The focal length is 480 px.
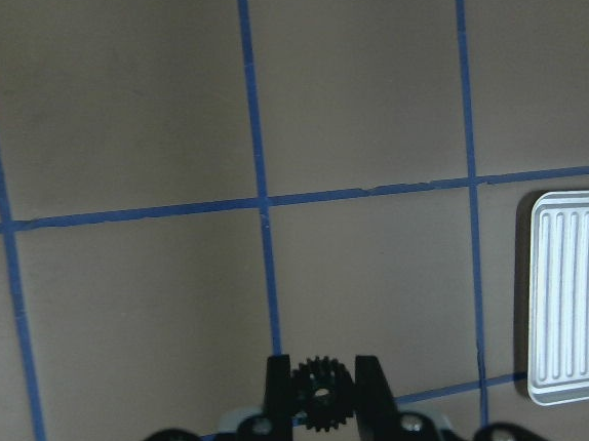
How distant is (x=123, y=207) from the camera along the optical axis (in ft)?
1.494

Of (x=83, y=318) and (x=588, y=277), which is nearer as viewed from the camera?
(x=83, y=318)

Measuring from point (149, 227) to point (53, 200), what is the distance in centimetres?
8.9

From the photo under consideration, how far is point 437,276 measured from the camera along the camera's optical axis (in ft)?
1.779

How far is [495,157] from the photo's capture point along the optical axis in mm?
540

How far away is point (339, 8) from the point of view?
47.8 cm

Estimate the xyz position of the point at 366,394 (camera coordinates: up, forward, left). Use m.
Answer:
(-0.049, 0.135, -0.020)

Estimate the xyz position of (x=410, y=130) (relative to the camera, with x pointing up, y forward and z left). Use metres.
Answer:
(0.096, 0.513, -0.125)

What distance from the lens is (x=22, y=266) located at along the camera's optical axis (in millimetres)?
440

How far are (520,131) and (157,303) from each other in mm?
439

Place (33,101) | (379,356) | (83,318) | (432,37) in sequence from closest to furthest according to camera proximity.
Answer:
(33,101), (83,318), (432,37), (379,356)

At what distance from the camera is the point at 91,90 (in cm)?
43.6

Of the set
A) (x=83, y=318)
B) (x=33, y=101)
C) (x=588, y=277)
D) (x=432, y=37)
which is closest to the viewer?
(x=33, y=101)

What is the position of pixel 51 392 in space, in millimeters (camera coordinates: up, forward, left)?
(-167, 460, 236)

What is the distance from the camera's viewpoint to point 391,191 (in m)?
0.517

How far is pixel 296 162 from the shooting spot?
1.603 feet

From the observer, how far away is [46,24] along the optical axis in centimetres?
42.0

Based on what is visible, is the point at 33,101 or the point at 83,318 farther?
the point at 83,318

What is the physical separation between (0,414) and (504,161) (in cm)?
58.5

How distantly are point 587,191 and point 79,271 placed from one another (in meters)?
0.567

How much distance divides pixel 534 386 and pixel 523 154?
27.9cm

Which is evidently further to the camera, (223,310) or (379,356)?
(379,356)

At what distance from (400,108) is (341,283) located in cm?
19.8
